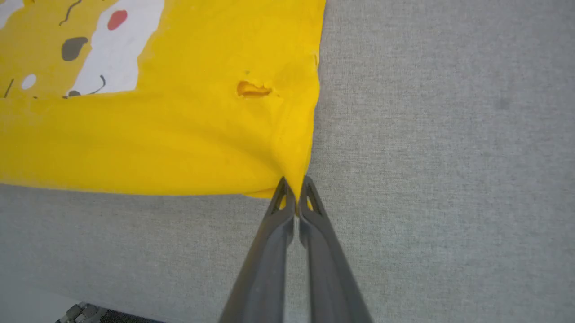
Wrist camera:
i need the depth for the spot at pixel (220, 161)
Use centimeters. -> 15.9 centimeters
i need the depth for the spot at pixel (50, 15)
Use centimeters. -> 21.9 centimeters
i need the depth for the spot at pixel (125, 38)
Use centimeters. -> 19.4 centimeters
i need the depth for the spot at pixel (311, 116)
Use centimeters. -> 13.2 centimeters
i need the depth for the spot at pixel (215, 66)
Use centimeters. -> 16.9 centimeters
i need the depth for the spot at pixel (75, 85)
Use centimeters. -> 19.7 centimeters
